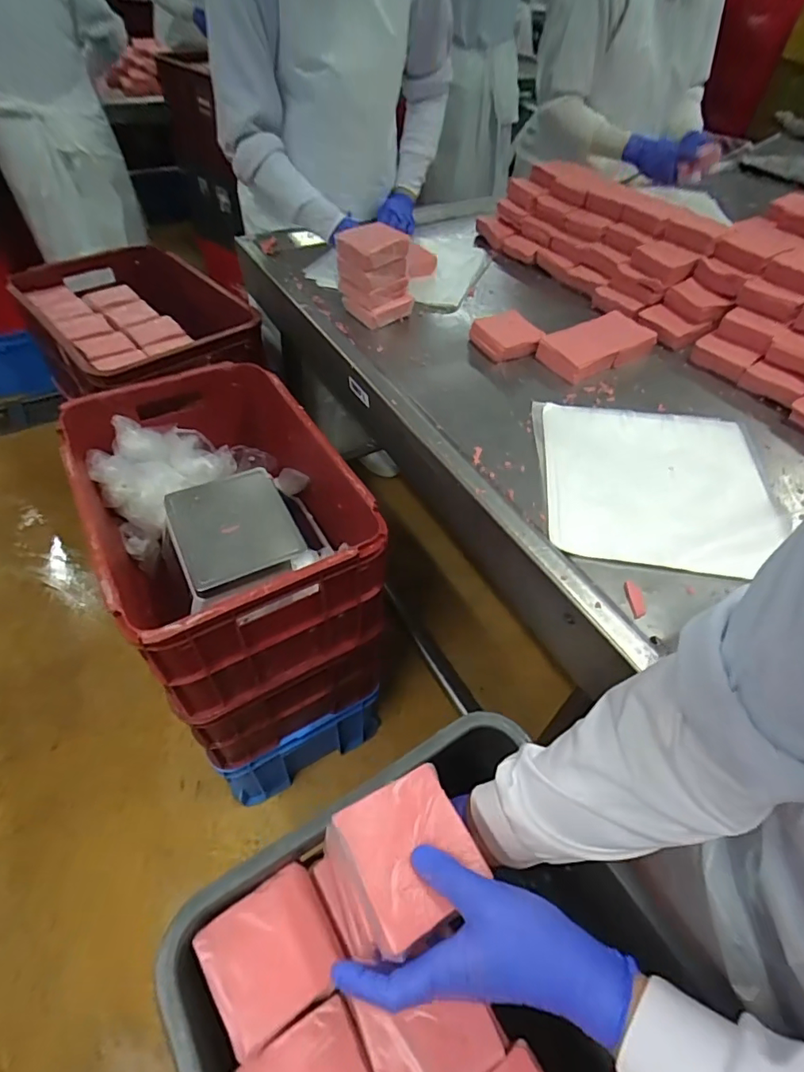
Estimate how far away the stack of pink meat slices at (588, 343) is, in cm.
83.1
